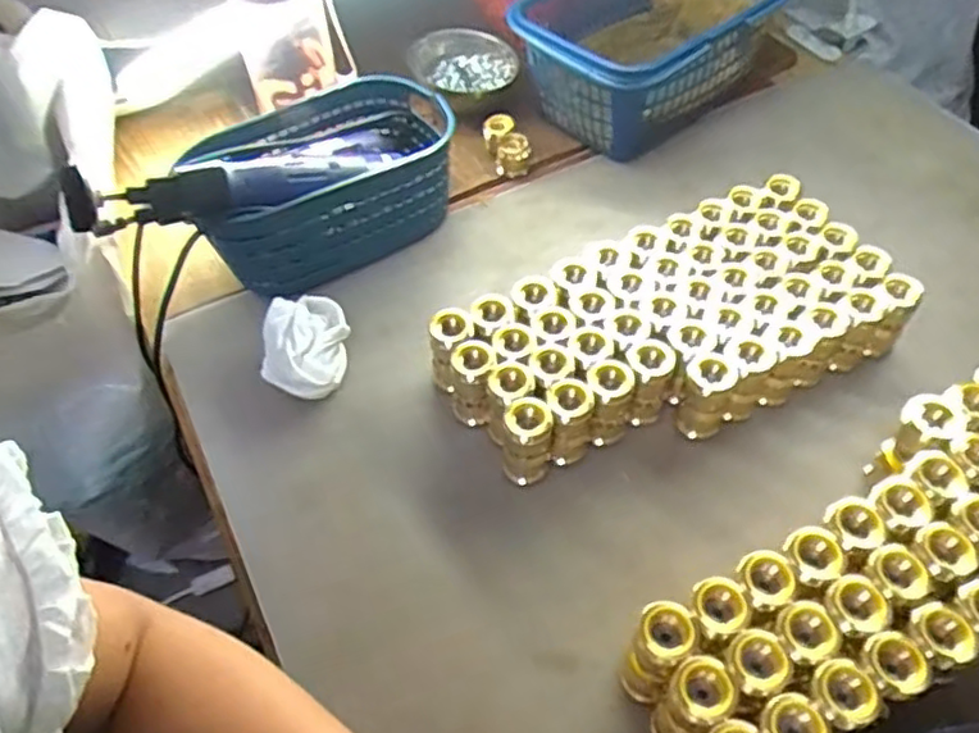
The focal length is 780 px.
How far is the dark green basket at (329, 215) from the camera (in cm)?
68.7
